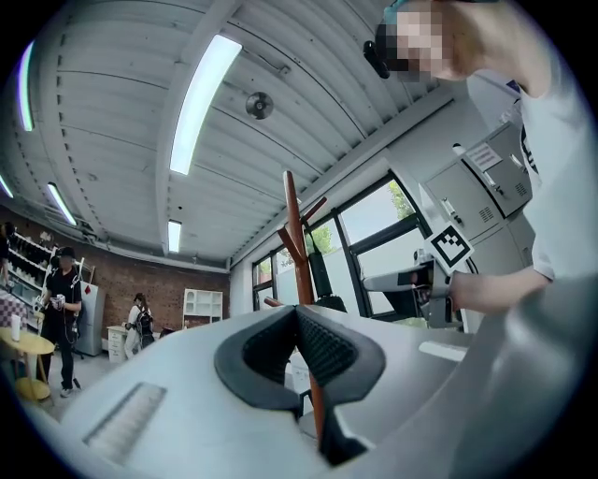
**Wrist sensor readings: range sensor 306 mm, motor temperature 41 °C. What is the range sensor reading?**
306 mm

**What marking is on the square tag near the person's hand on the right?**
It has a black-and-white blocky pattern, like a fiducial marker.

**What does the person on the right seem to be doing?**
They seem to be operating a hand-held gripper device near a wooden coat stand.

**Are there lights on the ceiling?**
Yes, there are.

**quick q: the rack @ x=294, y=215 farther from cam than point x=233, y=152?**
no

